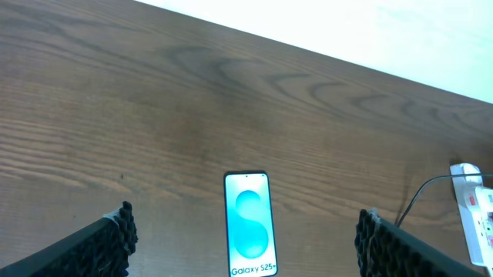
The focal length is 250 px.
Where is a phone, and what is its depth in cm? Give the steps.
Pixel: (252, 255)
Edges: (227, 225), (273, 222)
Span in pixels = √((273 - 227)² + (225 - 222)²) = 46 px
True span ≈ 7.4 cm
Distance = focal length × true span / span in pixels = 250 × 7.4 / 46 = 40.2 cm
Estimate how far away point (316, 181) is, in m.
0.46
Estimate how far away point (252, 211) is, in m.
0.40
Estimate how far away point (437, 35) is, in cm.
49.0
